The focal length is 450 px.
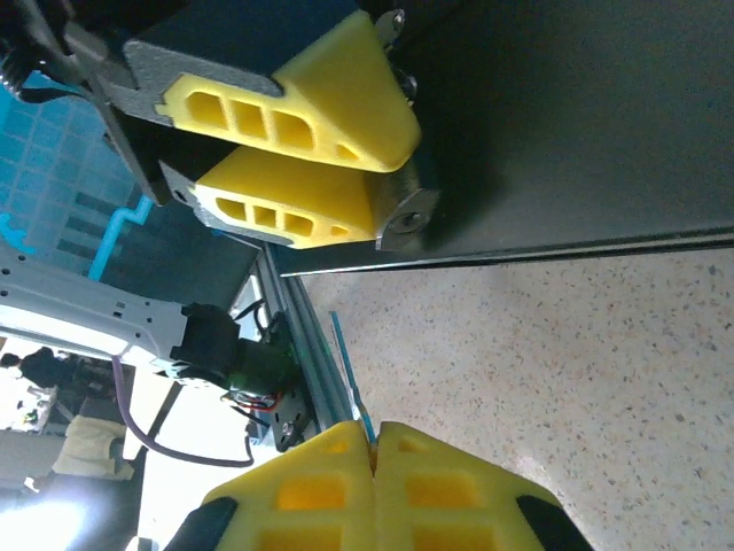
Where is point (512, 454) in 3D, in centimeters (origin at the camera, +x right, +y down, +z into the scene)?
(8.9, 10.7, 27.6)

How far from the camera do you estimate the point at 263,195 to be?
141 millimetres

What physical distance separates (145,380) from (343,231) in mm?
1171

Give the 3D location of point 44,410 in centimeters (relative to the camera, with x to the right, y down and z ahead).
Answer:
(-366.8, 147.1, 501.9)

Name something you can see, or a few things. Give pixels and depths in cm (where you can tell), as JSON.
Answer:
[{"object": "key", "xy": [348, 367]}, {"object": "padlock", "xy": [404, 214], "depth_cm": 13.1}]

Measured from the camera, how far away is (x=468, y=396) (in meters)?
0.319

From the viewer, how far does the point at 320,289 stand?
56.8 centimetres

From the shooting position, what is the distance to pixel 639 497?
0.214 metres

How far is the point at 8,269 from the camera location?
1.234 ft

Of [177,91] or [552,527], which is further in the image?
[177,91]

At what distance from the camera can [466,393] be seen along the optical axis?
1.055 ft

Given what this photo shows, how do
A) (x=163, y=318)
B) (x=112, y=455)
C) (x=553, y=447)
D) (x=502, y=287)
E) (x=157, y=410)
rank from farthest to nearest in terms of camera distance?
(x=112, y=455) → (x=157, y=410) → (x=163, y=318) → (x=502, y=287) → (x=553, y=447)

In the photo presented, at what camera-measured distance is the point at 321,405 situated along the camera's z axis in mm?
471

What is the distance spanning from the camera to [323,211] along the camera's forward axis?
14.0cm

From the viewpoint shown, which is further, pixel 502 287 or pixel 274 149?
pixel 502 287

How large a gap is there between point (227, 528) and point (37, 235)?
2.637ft

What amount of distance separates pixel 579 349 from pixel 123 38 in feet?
0.854

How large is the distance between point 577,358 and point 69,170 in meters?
0.720
